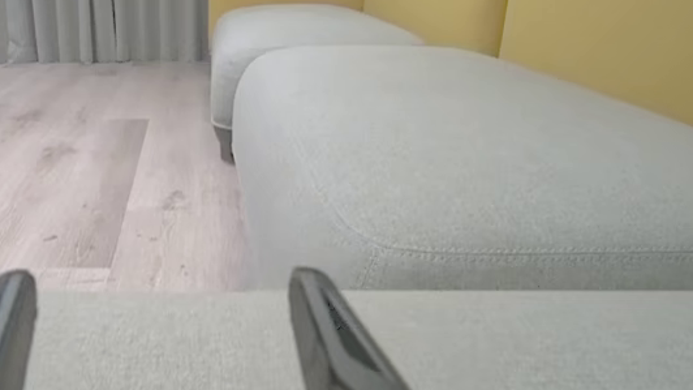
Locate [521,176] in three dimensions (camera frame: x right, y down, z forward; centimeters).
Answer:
(15.8, -1.5, 67.0)

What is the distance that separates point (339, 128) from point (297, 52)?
62.2 cm

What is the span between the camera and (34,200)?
1.43m

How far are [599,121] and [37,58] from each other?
3155mm

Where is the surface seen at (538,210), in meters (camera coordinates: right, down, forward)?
(0.161, 0.015, 0.622)

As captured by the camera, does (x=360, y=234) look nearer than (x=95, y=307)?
No

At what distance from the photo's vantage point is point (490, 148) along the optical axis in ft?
2.43

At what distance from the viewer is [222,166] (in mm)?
1771

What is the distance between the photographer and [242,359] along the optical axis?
1.022 ft

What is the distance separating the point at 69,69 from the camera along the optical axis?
3.10m

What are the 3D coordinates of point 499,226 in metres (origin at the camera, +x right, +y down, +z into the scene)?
(0.125, 0.028, 0.598)

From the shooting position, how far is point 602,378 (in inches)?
12.87

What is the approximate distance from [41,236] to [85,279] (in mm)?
235

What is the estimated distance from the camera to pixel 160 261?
3.911 feet

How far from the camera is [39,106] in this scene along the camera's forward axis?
2311 mm

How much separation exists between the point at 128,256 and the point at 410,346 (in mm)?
970

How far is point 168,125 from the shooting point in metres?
2.15

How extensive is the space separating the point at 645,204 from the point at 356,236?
255mm

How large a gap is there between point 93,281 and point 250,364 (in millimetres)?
884

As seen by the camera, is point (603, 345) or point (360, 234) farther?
point (360, 234)
